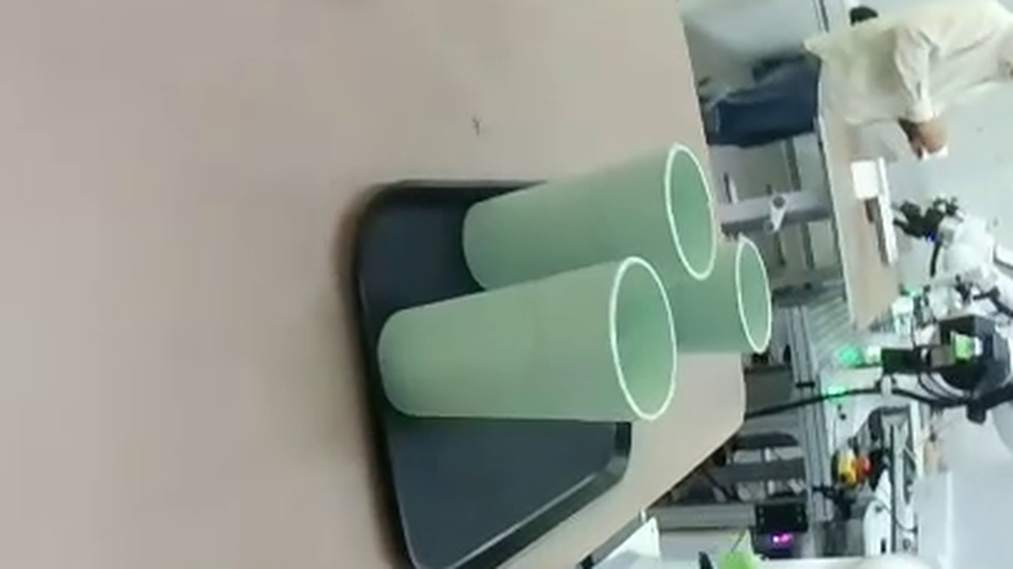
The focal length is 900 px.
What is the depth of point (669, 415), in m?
0.924
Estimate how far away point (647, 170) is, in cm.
54.3
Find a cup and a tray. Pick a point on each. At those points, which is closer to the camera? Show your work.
Cup: pixel (560, 348), depth ≈ 45.0 cm
Tray: pixel (482, 490), depth ≈ 60.5 cm
Depths: 45.0 < 60.5
Answer: cup
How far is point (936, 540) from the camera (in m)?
2.190
